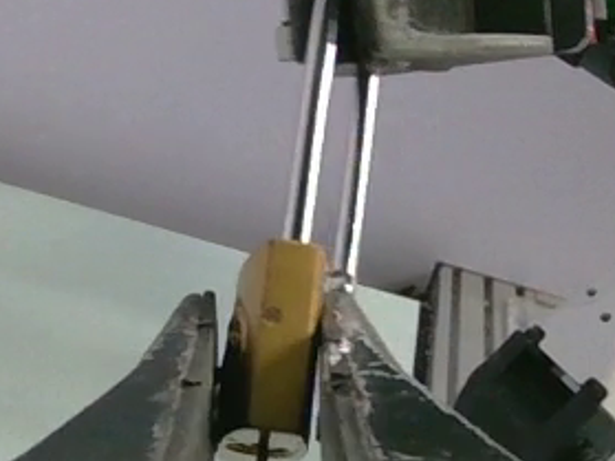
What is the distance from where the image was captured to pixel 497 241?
85.5 cm

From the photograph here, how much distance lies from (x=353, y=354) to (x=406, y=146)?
715mm

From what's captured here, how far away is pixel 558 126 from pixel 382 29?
67.4 centimetres

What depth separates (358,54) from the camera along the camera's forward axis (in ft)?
0.494

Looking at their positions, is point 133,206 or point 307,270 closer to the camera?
point 307,270

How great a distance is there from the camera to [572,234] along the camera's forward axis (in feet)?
2.762

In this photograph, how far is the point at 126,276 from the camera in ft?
2.498

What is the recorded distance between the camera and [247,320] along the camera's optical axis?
128 millimetres

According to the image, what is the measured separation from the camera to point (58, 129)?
0.854 m

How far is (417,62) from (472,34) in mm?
39

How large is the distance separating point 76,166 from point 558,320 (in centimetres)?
50.1

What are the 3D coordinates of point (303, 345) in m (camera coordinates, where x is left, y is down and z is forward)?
(0.001, 0.015, 0.126)

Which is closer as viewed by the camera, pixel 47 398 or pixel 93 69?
pixel 47 398

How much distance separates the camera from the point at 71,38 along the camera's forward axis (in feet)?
2.660

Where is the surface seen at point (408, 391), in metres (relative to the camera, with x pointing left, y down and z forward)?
(-0.011, 0.017, 0.102)

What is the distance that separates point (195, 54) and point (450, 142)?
230 mm

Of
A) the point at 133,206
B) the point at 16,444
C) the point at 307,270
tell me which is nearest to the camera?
the point at 307,270

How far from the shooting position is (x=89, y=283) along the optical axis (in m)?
0.743

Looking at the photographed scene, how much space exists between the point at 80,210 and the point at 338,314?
726mm

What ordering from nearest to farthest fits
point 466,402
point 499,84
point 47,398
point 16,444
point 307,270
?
point 307,270 → point 466,402 → point 16,444 → point 47,398 → point 499,84

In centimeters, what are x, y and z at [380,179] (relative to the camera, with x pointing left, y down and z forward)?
(-6.3, -4.5, 83.8)

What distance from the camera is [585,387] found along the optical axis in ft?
1.668

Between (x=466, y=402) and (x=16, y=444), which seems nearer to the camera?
(x=466, y=402)
